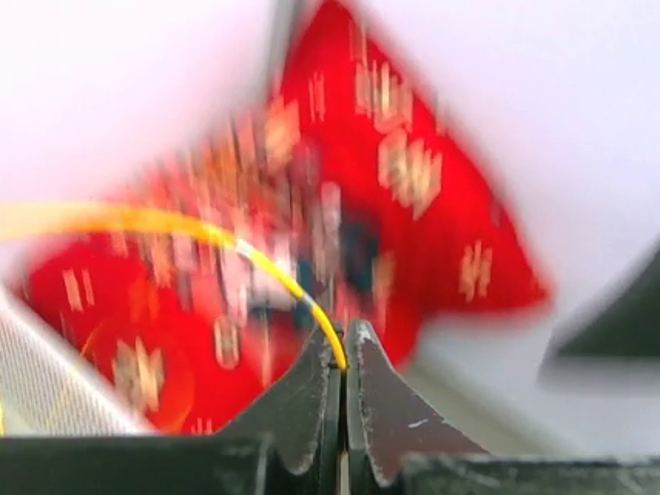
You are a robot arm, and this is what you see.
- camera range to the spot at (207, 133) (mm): 871
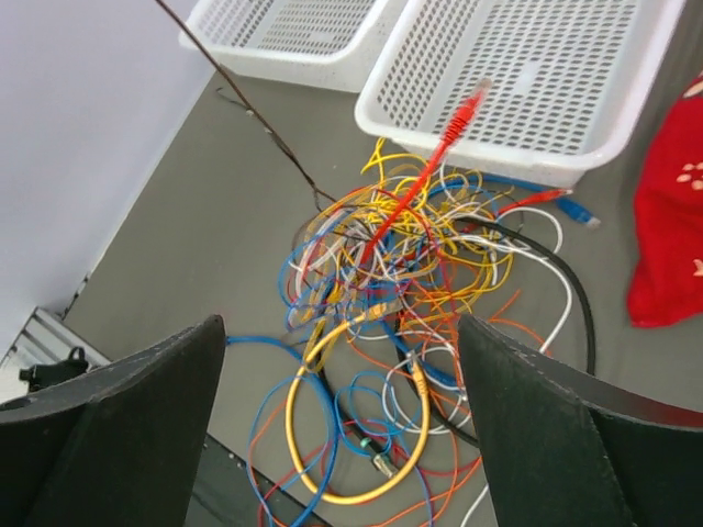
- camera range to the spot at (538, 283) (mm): 428
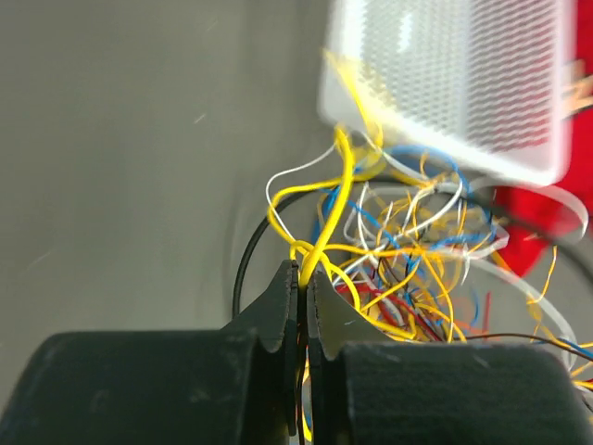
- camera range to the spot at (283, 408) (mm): 63
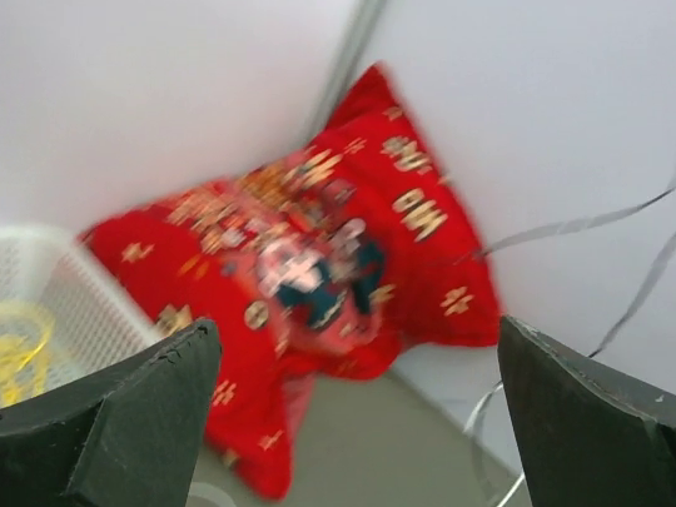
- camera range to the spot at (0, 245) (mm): 587
